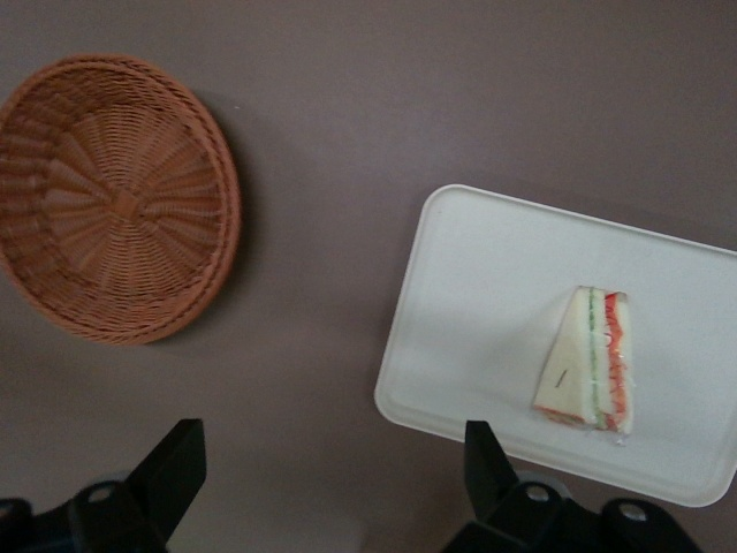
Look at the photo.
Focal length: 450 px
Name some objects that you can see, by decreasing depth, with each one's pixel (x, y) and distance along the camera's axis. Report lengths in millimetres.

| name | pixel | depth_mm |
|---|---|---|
| brown wicker basket | [120, 202] | 491 |
| white plastic tray | [491, 278] | 467 |
| wrapped sandwich | [586, 379] | 407 |

